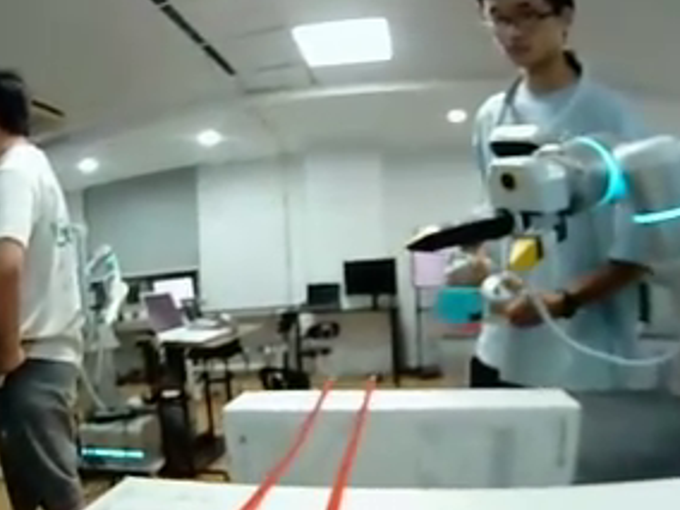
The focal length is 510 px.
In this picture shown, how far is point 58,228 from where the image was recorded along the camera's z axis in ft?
3.79

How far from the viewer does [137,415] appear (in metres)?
2.52

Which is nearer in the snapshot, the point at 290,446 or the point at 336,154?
the point at 290,446

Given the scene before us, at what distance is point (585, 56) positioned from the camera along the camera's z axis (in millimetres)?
3238

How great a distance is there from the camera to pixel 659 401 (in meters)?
0.75

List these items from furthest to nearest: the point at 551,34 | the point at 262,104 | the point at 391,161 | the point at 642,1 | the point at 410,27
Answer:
the point at 391,161, the point at 262,104, the point at 410,27, the point at 642,1, the point at 551,34

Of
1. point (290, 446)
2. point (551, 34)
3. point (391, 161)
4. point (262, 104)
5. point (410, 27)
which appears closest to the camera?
point (290, 446)

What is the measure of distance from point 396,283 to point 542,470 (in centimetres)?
447.0

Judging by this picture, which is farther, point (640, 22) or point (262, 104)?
point (262, 104)

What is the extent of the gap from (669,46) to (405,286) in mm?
3336

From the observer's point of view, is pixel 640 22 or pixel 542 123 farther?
pixel 640 22

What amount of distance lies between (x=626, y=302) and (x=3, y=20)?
3.05 meters

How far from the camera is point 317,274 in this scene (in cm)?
535.0

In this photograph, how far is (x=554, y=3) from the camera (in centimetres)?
85.0

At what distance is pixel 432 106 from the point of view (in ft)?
13.98

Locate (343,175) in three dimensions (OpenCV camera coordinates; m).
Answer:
(0.039, -0.838, 5.320)

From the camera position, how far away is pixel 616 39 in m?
2.90

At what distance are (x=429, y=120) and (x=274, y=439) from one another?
4572 mm

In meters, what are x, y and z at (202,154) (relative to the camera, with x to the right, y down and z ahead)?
(-1.419, -1.106, 5.180)

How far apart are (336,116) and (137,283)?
3031 millimetres

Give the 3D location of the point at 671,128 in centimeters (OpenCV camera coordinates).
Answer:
(299.3, -136.1, 388.5)

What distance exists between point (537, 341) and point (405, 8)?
2.50 meters

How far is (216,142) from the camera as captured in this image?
4.82 m
